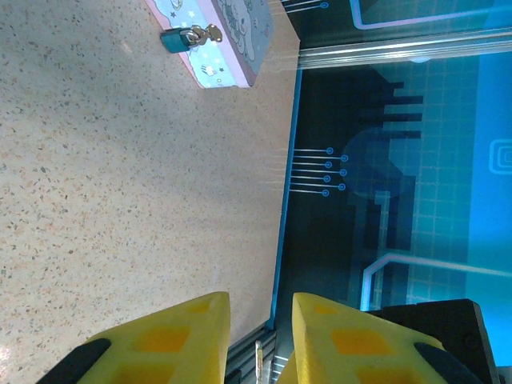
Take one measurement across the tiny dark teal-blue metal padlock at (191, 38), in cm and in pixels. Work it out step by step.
True size ≈ 2.1 cm
Edges: (189, 27), (193, 47)
Size in the image = sqrt((193 - 189)^2 + (47 - 27)^2) = 20 px
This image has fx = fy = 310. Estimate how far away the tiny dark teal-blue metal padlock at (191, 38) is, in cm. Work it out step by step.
Distance = focal length * true size / size in the image = 310 * 2.1 / 20 = 32.5 cm
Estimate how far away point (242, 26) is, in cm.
36.1
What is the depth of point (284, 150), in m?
0.750
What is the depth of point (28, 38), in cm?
22.5
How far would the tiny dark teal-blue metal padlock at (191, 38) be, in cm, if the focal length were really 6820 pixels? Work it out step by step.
Distance = focal length * true size / size in the image = 6820 * 2.1 / 20 = 716.1 cm
